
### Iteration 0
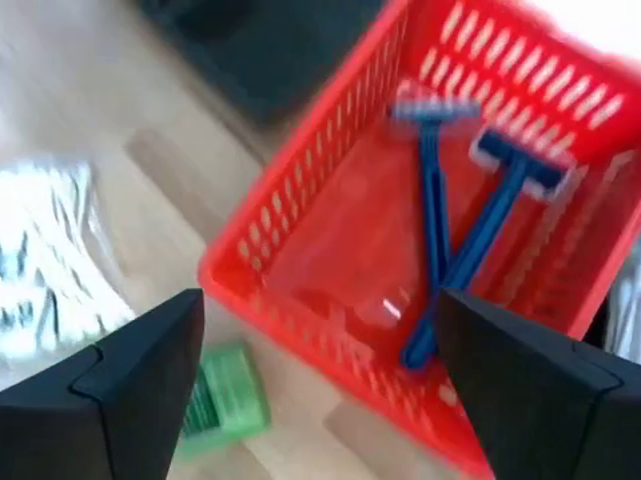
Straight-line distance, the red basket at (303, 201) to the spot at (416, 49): 87 mm.
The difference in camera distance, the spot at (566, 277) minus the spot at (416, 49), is -34 mm.

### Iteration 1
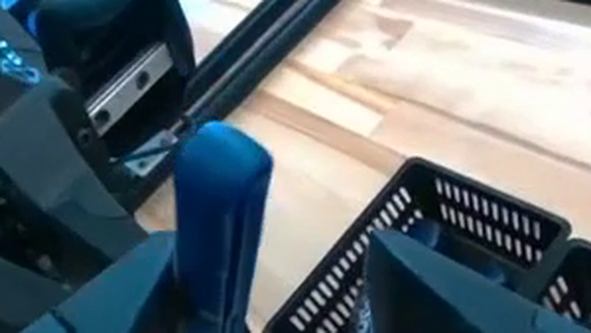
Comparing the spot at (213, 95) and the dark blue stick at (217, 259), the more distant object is the spot at (213, 95).
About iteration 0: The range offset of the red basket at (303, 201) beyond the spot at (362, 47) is 26 mm.
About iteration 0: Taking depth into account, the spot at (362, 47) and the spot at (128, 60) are 125 mm apart.
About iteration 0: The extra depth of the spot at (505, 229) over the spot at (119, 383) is 143 mm.
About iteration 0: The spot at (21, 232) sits 167 mm from the camera.
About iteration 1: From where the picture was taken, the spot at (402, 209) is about 436 mm away.
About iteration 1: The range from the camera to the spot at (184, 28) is 204 mm.
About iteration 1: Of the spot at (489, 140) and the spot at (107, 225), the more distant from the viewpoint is the spot at (489, 140).
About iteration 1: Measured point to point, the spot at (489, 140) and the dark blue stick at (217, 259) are 429 mm apart.
